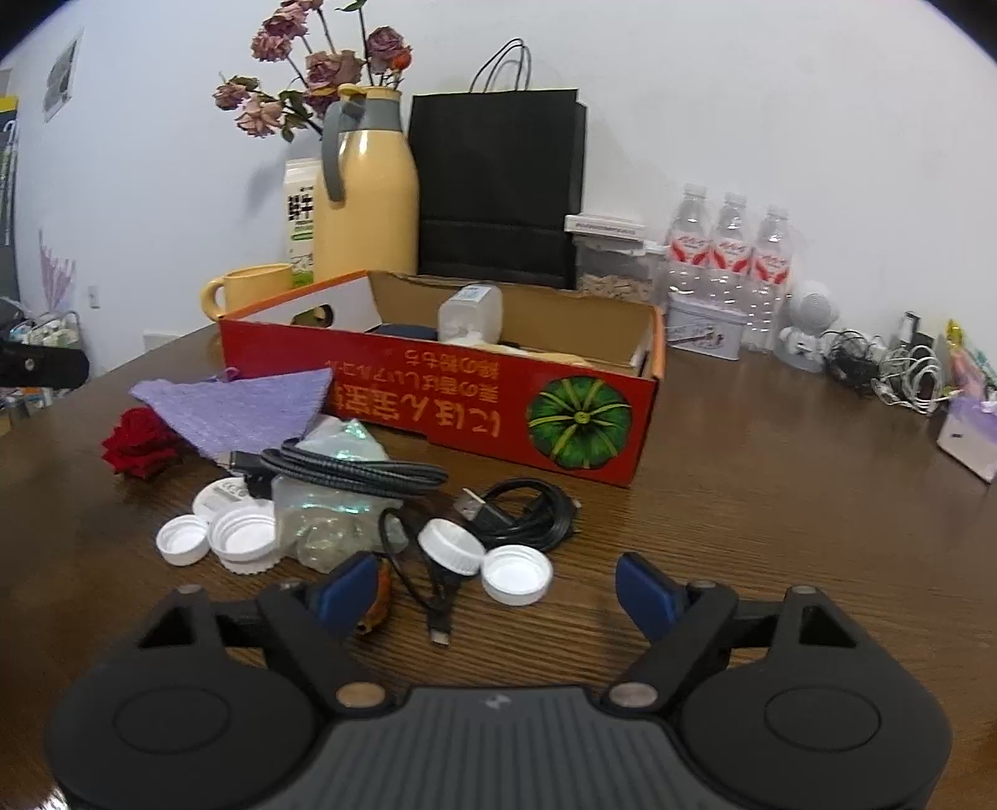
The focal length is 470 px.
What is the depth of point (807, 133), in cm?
45.2
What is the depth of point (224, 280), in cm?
47.9
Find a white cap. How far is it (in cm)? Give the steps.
Position in the image: (518, 574)
Endpoints: (480, 576), (553, 576)
Span in pixels = 553 - 480 = 73 px
Real span: about 3.1 cm
Distance from the camera = focal length * real span / span in pixels = 470 * 3.1 / 73 = 20.0 cm
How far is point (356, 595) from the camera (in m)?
0.113
